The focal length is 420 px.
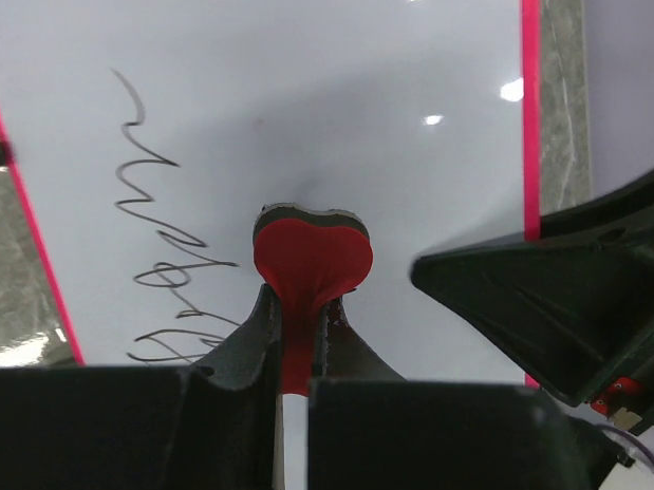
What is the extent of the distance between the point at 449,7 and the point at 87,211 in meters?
0.214

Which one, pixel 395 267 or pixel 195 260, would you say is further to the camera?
pixel 195 260

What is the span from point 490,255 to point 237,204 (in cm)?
12.4

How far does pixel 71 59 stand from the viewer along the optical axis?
212mm

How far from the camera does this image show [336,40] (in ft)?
0.589

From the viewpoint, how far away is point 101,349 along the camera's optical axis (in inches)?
10.37

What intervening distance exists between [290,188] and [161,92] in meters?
0.084

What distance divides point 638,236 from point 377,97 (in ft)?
0.350

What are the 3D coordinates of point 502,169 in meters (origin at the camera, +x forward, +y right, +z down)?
(0.176, 0.075, -0.032)

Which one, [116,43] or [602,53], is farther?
[602,53]

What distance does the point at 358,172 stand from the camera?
0.184m

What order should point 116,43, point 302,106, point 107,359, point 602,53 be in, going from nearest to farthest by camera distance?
point 302,106 → point 116,43 → point 107,359 → point 602,53

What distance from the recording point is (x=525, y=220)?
0.179 m

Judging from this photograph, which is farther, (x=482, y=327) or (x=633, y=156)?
(x=633, y=156)

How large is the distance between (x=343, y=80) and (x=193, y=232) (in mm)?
111

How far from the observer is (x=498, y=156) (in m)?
0.175

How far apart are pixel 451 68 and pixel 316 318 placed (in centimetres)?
12.2

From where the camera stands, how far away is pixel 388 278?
199 millimetres

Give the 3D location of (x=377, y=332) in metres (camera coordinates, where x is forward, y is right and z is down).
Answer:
(0.209, 0.026, 0.044)

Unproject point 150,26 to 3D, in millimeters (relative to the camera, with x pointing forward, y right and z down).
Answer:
(199, -86, -106)

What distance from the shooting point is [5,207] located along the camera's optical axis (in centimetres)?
25.8

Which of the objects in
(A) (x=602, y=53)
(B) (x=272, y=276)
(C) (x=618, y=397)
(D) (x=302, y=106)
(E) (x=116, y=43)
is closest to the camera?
(B) (x=272, y=276)

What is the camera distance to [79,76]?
214 millimetres
